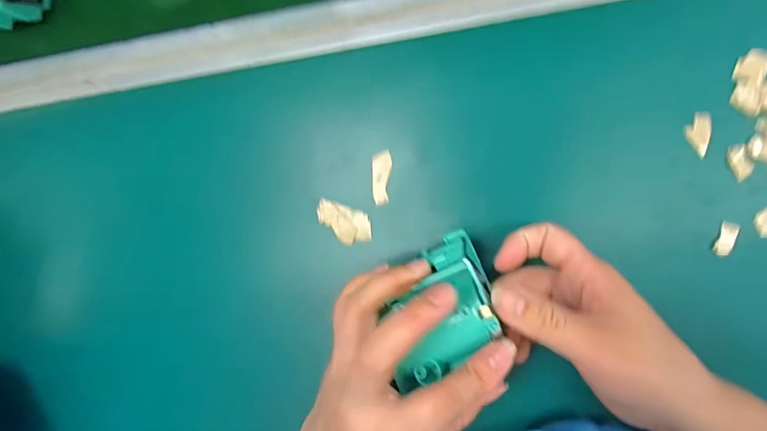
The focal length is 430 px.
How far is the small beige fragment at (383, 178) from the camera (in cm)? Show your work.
Edge pixels: (381, 151), (382, 205)
Real span ≈ 3.9 cm
Span in the image = √((382 − 381)² + (205 − 151)²) = 54 px
Depth = focal length × real span / span in the image = 430 × 3.9 / 54 = 31.1 cm
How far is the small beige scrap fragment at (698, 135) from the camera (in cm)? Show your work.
Edge pixels: (700, 112), (700, 158)
Real span ≈ 3.2 cm
Span in the image = 158 − 112 = 46 px
Depth = focal length × real span / span in the image = 430 × 3.2 / 46 = 29.9 cm
